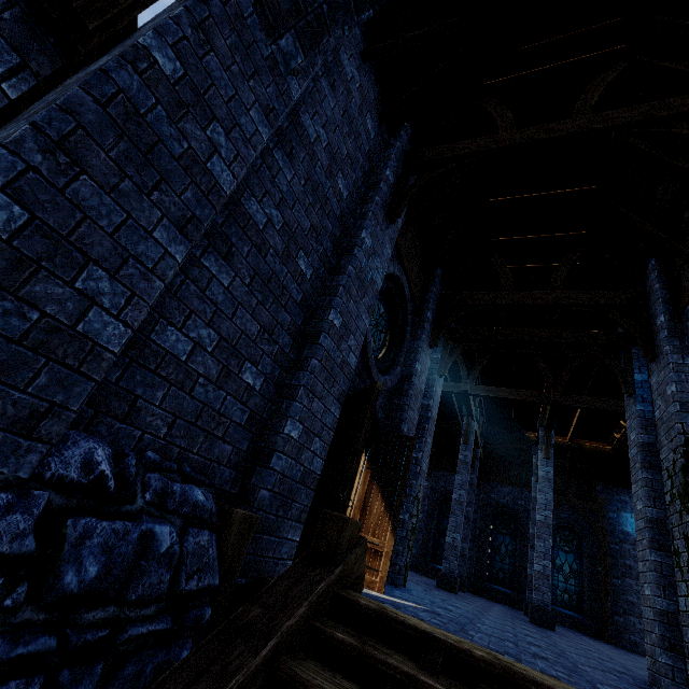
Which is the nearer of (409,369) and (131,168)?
(131,168)

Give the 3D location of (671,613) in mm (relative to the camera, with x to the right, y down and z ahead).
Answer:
(5579, 4587, 5883)

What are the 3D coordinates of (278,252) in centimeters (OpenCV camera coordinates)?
(-72, -101, 377)

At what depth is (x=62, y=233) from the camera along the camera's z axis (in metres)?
1.79

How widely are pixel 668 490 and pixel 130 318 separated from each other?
8127mm

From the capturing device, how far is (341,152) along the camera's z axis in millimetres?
4863

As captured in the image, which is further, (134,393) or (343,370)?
(343,370)

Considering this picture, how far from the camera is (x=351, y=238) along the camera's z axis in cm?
505

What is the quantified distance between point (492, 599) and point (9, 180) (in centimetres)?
2338

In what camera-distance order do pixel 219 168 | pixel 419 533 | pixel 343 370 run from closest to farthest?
pixel 219 168, pixel 343 370, pixel 419 533

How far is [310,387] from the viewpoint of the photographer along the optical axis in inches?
156

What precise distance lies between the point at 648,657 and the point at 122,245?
32.8 ft

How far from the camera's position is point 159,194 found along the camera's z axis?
7.34 ft

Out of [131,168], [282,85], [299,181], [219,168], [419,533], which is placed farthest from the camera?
[419,533]

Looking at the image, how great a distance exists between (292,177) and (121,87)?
2.08 meters

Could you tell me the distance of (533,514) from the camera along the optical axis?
1617cm

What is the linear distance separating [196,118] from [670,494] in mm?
8295

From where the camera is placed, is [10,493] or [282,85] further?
[282,85]

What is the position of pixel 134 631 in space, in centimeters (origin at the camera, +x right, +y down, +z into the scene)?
(-119, 163, 195)

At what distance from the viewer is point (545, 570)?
1191 cm

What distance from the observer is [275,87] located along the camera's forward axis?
3.14 m

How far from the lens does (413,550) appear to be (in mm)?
20281

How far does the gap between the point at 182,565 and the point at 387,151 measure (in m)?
6.43
